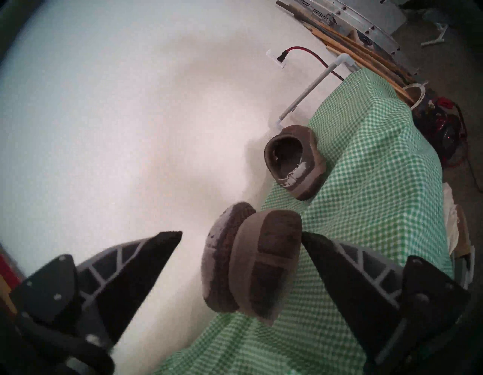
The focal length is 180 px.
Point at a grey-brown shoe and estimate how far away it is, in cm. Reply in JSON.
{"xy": [285, 160], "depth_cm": 36.2}
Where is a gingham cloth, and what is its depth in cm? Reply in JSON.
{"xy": [379, 199], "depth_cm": 17.9}
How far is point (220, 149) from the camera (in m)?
0.496
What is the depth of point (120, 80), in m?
0.440
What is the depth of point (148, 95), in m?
0.460
